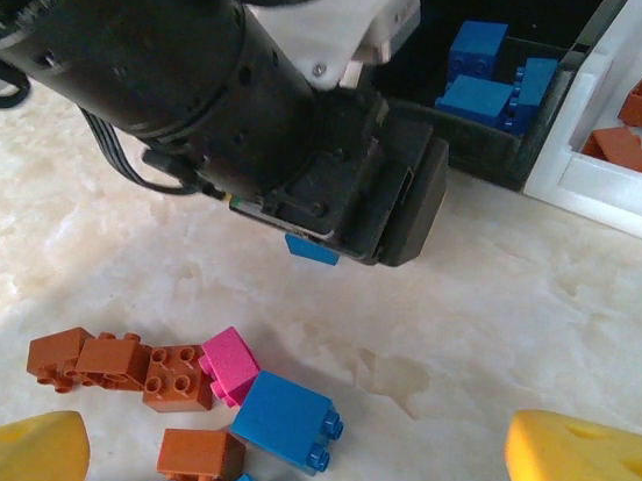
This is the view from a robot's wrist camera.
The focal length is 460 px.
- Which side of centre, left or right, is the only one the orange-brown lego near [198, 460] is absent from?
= right
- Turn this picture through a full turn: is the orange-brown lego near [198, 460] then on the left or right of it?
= left
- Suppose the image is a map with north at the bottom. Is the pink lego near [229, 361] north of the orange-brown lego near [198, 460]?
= no
